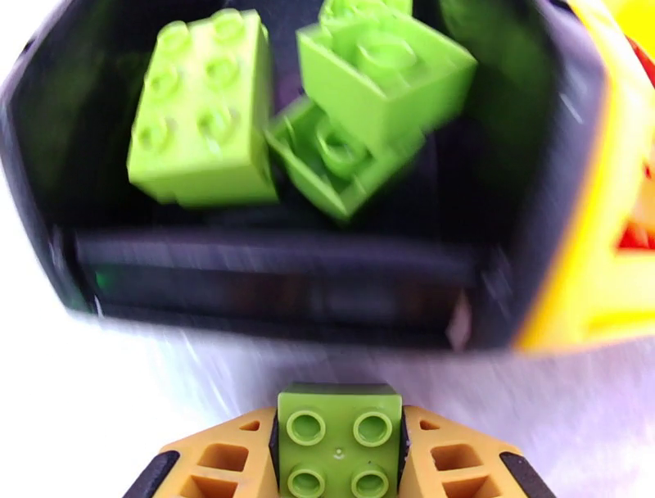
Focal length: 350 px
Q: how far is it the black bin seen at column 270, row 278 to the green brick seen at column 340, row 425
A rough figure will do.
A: Around 4 centimeters, point to point.
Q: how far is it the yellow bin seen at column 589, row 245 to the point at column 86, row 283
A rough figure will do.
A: Around 11 centimeters, point to point.
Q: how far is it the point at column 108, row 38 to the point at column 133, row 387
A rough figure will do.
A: Around 11 centimeters, point to point.
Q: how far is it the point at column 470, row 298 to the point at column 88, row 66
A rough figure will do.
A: Around 11 centimeters, point to point.
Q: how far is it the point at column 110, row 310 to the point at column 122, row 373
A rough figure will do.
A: Around 5 centimeters, point to point.
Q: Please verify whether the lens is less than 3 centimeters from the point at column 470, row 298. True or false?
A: false
